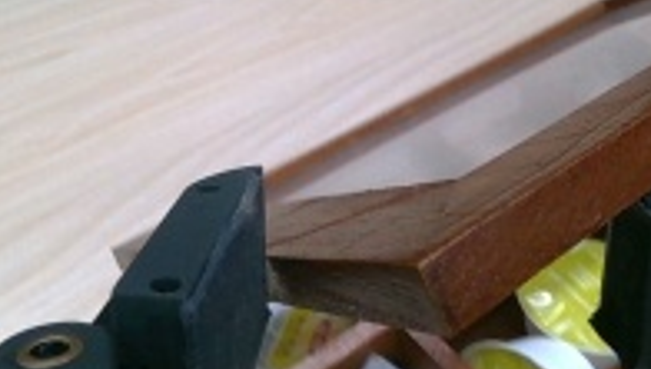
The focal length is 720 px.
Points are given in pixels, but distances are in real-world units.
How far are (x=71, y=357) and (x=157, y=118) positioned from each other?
32.3 centimetres

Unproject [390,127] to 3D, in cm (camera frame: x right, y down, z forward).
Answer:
(2.7, -2.3, 29.7)

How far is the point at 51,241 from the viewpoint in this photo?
1.062ft

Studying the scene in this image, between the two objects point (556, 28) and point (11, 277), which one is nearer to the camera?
point (11, 277)

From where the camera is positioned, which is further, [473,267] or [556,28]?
[556,28]

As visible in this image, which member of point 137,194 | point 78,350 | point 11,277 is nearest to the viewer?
point 78,350

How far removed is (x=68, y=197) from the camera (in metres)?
0.341

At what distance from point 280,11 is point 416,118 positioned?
0.180 meters

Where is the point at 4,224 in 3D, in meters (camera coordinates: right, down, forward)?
(-0.142, 0.018, 0.331)

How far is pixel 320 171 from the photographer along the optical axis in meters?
0.275

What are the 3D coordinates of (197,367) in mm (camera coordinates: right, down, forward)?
(-12, 18, 71)

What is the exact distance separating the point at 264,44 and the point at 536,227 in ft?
1.187

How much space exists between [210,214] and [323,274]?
18mm

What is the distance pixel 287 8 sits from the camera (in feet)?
1.476

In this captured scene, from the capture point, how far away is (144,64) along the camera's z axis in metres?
0.411

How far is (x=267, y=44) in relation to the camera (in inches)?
16.70

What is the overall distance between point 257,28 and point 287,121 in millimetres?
86

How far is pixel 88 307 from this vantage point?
0.982 ft

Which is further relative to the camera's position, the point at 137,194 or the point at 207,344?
the point at 137,194

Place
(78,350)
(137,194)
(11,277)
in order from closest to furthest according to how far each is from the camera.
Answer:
(78,350), (11,277), (137,194)

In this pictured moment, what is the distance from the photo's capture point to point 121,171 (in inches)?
13.91

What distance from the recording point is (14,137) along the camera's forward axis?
1.214 feet

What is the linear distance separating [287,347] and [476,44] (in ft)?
0.818
